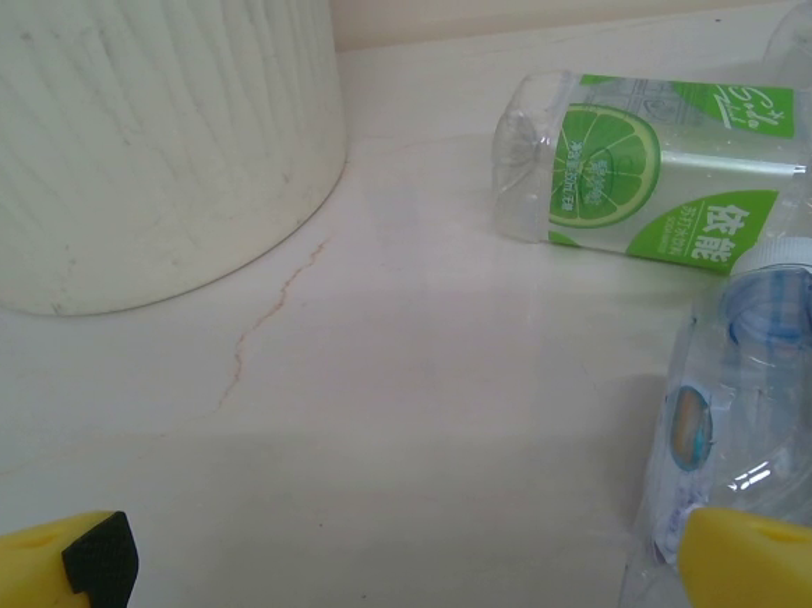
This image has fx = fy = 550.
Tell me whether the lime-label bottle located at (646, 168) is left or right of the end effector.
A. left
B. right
B

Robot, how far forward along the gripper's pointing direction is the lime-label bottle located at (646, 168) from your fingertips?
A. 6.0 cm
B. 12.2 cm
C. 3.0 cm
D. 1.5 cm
B

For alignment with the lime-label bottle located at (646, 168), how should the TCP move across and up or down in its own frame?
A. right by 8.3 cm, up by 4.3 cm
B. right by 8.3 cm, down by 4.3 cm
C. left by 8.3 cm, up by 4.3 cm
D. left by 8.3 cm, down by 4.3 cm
A

